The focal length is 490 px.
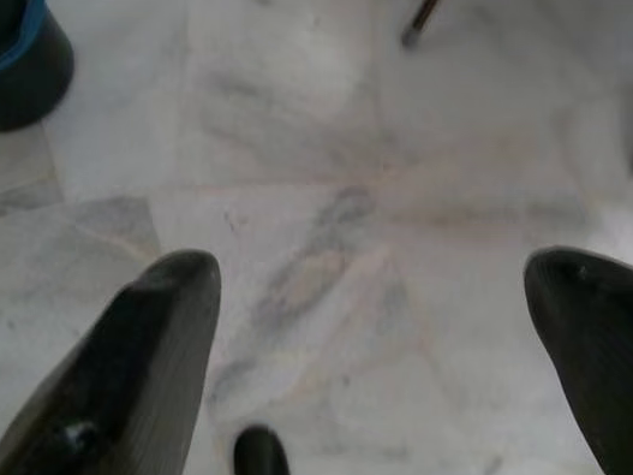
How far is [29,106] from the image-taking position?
2.499 feet

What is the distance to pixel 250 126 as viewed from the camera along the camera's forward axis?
0.781 m

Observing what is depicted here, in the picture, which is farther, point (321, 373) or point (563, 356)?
point (321, 373)

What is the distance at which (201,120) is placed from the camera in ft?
2.567

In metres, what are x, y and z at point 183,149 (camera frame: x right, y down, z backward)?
(-0.215, -0.140, -0.771)

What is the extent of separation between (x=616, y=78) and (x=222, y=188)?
28.33 inches

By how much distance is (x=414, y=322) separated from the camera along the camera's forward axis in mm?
717

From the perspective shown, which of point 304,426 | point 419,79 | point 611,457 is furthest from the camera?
point 419,79

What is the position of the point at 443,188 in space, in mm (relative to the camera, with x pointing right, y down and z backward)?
(200, -78, -771)

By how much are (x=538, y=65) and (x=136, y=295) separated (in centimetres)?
95.0

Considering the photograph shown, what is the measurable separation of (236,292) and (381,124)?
358 mm

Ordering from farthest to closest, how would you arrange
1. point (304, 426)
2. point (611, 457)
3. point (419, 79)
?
point (419, 79) > point (304, 426) > point (611, 457)

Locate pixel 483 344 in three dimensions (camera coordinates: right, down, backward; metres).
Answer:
(0.243, 0.157, -0.713)

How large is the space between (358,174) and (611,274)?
0.695m

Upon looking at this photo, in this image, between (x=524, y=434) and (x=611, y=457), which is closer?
(x=611, y=457)

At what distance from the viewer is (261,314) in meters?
0.717

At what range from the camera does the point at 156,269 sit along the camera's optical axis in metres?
0.083

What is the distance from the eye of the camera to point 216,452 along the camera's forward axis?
0.677 metres

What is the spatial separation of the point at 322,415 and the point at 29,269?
0.501 m

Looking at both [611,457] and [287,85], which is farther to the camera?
[287,85]

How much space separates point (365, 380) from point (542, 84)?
1.966ft

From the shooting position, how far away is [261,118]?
785mm

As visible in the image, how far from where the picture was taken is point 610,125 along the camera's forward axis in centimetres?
85.5
